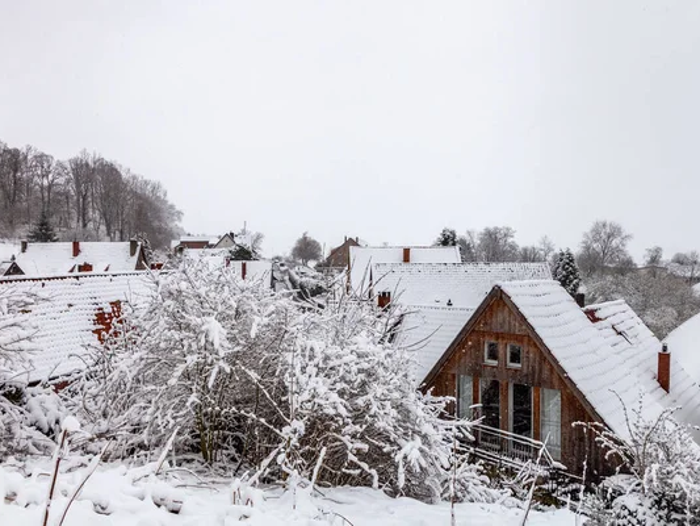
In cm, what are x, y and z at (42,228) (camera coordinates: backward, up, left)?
(-5009, 323, 2858)

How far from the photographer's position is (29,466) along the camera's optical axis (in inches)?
195

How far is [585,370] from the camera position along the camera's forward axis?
12.0 meters

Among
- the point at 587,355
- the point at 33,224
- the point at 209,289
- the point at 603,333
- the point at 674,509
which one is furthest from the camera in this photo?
the point at 33,224

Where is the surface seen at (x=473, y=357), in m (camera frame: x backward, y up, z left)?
(-13.34, -2.37, -3.12)

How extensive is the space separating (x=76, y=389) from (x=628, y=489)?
22.0ft

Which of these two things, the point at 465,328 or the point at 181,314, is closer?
the point at 181,314

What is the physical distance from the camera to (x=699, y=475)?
6291mm

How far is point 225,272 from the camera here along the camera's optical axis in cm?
653

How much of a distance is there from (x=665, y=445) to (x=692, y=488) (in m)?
1.18

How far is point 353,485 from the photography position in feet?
18.9

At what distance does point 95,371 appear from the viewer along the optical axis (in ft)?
24.3

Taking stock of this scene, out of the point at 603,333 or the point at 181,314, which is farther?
the point at 603,333

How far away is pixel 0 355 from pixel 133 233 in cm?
6942

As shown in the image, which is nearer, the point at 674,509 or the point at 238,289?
the point at 674,509

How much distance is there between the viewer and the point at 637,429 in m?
6.64

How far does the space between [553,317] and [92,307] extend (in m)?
11.0

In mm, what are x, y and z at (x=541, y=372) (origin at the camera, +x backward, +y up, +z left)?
(-12236, -2545, -4450)

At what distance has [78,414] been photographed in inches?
253

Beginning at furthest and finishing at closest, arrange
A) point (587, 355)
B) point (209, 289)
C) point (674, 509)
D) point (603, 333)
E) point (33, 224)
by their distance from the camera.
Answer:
point (33, 224), point (603, 333), point (587, 355), point (209, 289), point (674, 509)

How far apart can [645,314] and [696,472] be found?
39309 mm

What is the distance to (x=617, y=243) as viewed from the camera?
75.0 metres

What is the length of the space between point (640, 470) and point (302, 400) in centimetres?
392
